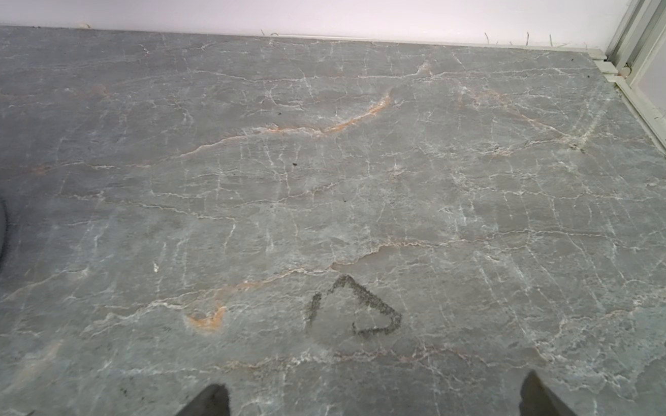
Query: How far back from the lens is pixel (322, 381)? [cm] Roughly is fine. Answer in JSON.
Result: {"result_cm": 16}
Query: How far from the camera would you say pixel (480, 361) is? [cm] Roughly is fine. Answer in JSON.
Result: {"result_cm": 16}
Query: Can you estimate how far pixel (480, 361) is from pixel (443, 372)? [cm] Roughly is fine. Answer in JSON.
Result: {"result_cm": 2}
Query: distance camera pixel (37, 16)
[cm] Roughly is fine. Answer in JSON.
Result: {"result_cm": 46}
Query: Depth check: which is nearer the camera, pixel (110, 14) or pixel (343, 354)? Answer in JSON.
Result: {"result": "pixel (343, 354)"}
